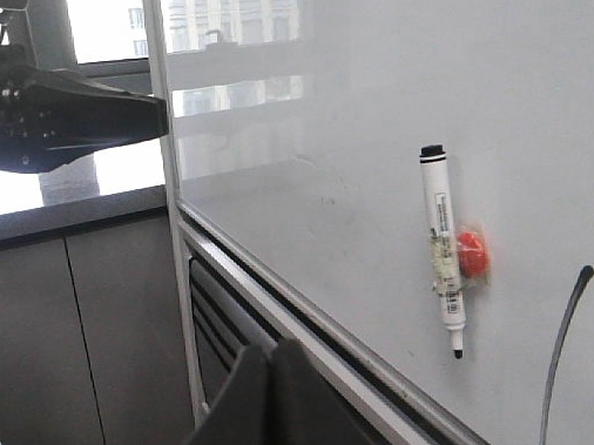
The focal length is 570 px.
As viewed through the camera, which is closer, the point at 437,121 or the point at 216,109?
the point at 437,121

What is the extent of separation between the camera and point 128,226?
3.235 ft

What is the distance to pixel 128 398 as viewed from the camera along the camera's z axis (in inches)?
42.23

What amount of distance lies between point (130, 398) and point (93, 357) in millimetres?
122

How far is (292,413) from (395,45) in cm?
34.2

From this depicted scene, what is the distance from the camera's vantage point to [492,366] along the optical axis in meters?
0.368

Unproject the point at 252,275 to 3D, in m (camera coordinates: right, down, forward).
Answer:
(-0.055, 0.066, 0.709)

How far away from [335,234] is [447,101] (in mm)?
184

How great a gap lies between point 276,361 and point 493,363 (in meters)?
0.300

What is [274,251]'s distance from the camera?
63.9cm

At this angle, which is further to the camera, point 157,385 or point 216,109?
point 157,385

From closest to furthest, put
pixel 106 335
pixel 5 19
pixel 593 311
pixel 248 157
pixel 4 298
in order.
pixel 593 311 → pixel 5 19 → pixel 248 157 → pixel 4 298 → pixel 106 335

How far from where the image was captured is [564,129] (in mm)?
288

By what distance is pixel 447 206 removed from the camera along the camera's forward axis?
0.344m

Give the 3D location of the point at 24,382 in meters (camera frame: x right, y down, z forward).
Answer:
(-0.460, 0.269, 0.955)

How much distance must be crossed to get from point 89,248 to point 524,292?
0.788m

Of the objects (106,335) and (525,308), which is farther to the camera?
(106,335)

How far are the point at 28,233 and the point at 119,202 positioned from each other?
149 mm

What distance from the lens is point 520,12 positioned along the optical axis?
29.6 centimetres

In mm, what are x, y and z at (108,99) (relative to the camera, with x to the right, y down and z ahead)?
(-102, -67, 310)

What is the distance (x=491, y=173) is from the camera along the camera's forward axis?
33.5cm

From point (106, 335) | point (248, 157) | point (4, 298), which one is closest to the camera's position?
point (248, 157)

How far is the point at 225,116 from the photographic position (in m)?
0.694
